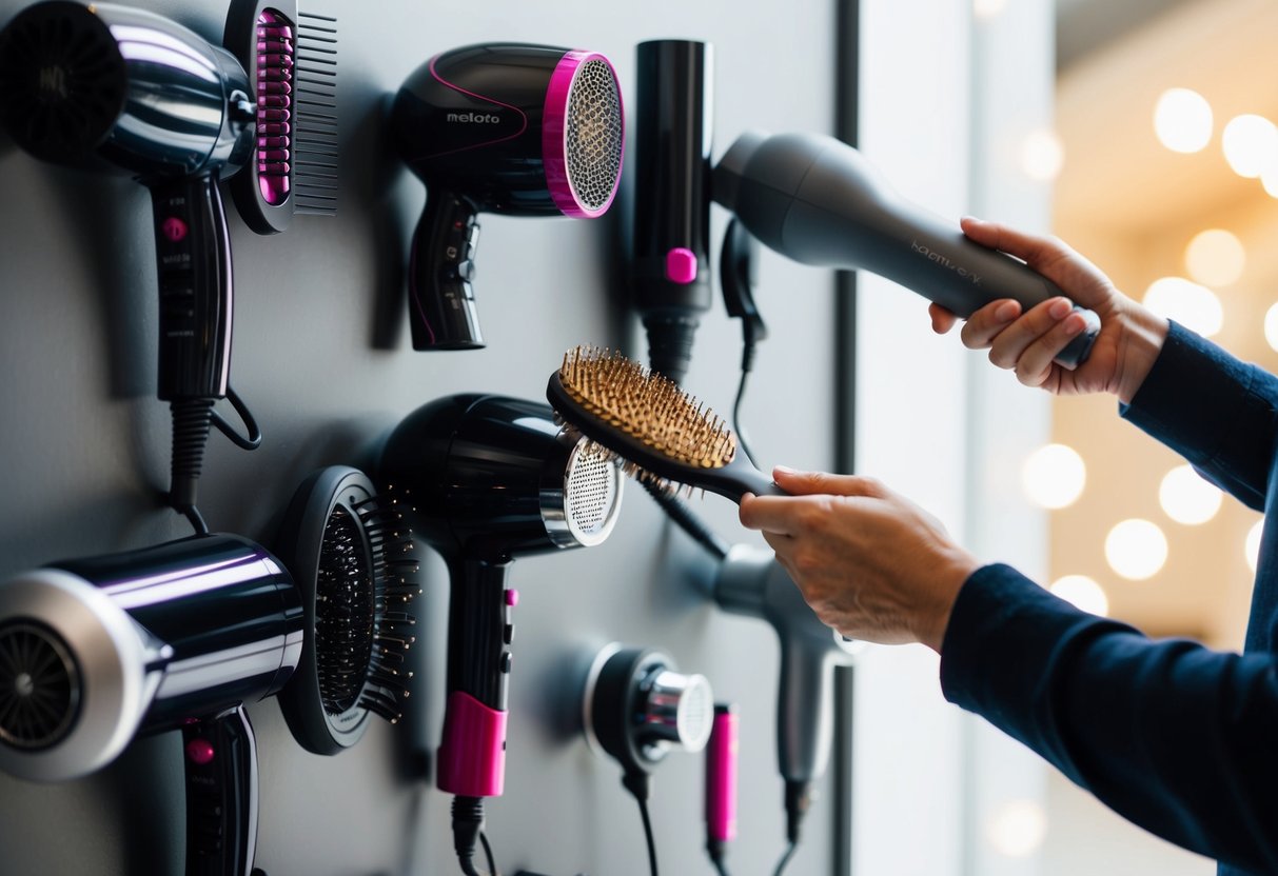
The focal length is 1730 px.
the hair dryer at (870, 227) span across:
2.3 inches.
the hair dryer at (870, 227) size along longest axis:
10.7 inches.
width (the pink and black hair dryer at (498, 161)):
5.5 inches.
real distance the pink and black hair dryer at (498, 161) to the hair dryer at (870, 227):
10.3 inches.
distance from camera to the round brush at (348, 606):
38.7 inches.
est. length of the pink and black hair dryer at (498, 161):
7.8 inches.
